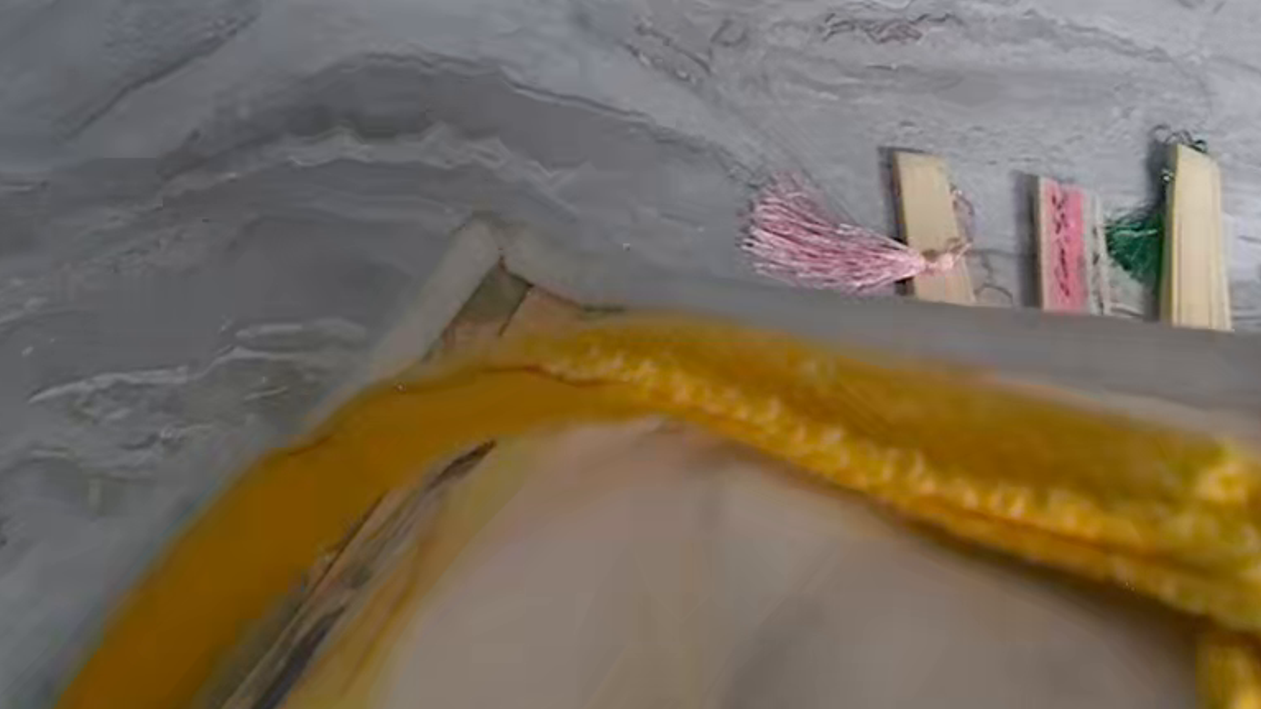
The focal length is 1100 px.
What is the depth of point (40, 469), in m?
0.316
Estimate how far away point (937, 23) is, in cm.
50.2
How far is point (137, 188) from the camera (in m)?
0.359
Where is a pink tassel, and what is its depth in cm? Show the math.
Location: (814, 250)
Opposite edges: (749, 215), (909, 279)
Apparent size = sqrt((909 - 749)^2 + (279 - 215)^2) = 172 px
True size ≈ 6.7 cm
Distance from the camera = focal length * true size / apparent size = 1100 * 6.7 / 172 = 42.8 cm
